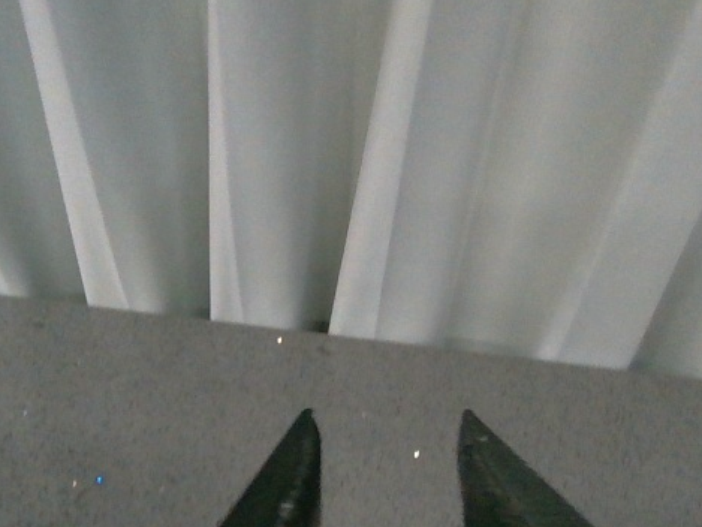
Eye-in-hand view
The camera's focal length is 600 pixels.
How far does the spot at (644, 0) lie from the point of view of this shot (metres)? 0.408 m
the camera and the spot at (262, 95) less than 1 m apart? yes
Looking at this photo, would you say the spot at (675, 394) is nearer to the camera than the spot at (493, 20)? no
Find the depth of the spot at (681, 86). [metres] 0.421 m
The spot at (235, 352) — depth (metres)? 0.555 m
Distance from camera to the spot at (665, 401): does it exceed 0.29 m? yes
